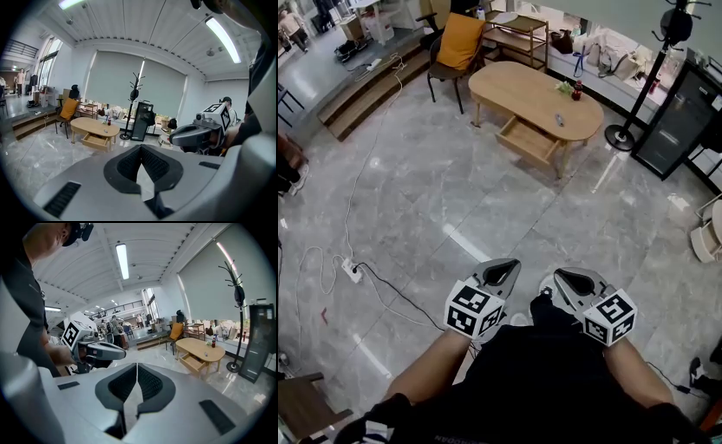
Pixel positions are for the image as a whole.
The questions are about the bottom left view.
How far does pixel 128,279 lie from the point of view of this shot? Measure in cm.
221.9 centimeters

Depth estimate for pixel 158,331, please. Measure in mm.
3638 millimeters

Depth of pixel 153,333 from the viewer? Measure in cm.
366.4 centimeters

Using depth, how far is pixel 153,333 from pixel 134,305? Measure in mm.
2442 millimeters

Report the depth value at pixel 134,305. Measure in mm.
4513 millimeters

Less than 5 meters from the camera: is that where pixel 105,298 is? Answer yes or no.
yes

